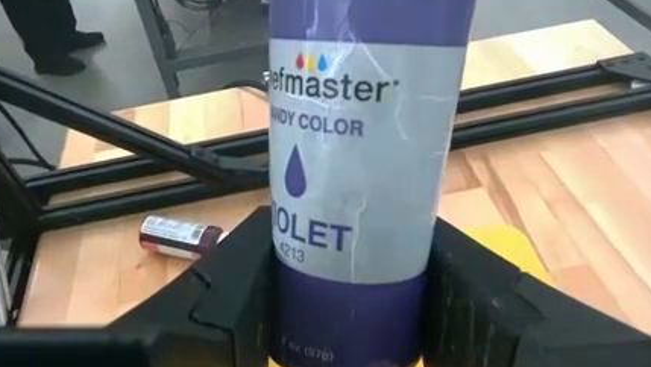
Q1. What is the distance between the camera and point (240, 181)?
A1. 52.2 centimeters.

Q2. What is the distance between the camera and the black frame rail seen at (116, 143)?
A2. 45.6 centimeters.

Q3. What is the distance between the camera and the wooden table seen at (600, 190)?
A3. 50.6 centimeters.

